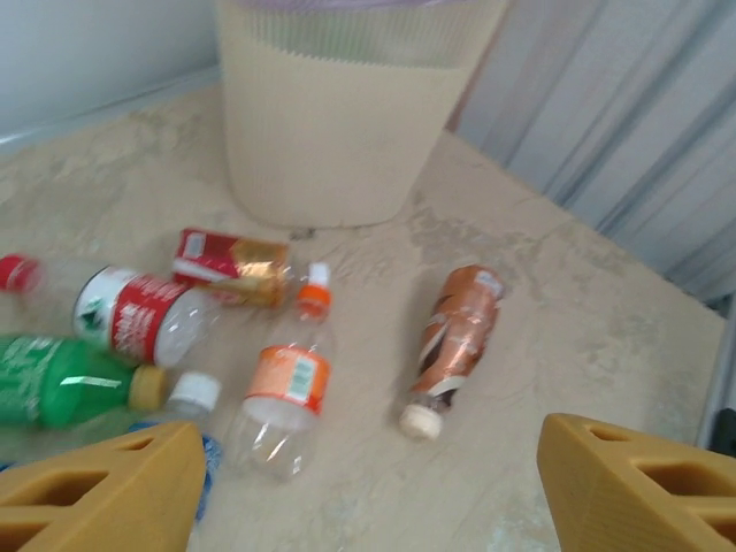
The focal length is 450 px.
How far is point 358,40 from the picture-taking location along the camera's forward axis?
315mm

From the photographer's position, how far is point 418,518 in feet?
1.108

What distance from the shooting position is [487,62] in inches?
25.63

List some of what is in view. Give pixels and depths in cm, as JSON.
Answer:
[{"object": "loose plastic bottles", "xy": [284, 391], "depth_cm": 31.2}, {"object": "table", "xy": [552, 334], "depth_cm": 47.8}]

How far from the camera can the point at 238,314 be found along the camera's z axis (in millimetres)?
403

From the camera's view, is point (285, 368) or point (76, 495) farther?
point (285, 368)

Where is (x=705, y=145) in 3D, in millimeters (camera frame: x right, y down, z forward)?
(415, -155, 538)

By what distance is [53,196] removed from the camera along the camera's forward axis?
436 mm

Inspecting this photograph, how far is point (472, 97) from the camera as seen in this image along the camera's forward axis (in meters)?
0.693

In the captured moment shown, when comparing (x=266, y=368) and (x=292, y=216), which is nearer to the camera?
(x=266, y=368)

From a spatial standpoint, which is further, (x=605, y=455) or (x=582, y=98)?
(x=582, y=98)

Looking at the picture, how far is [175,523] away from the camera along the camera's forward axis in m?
0.082

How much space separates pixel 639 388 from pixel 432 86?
1.211 feet

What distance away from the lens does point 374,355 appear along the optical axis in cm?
41.3

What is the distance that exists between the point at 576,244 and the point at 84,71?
666 millimetres

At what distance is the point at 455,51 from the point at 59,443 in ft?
1.343

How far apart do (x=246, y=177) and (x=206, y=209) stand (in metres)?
0.069

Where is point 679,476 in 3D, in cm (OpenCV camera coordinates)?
(5.0, 3.2, 7.0)
